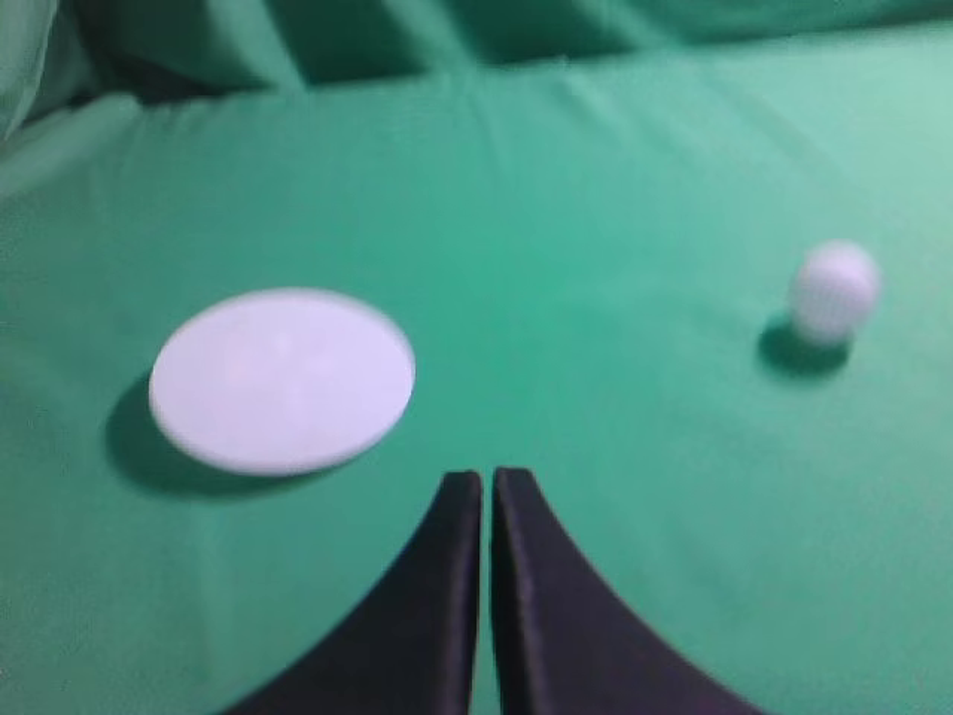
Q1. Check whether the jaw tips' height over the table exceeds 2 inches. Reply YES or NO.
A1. YES

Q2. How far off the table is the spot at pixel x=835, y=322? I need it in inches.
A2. 0.6 inches

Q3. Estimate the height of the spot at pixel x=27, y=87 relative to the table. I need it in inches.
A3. 1.7 inches

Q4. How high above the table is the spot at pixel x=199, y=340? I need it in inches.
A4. 0.6 inches

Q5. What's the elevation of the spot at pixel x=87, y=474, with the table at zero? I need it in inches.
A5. 0.0 inches

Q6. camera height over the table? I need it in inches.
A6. 9.2 inches

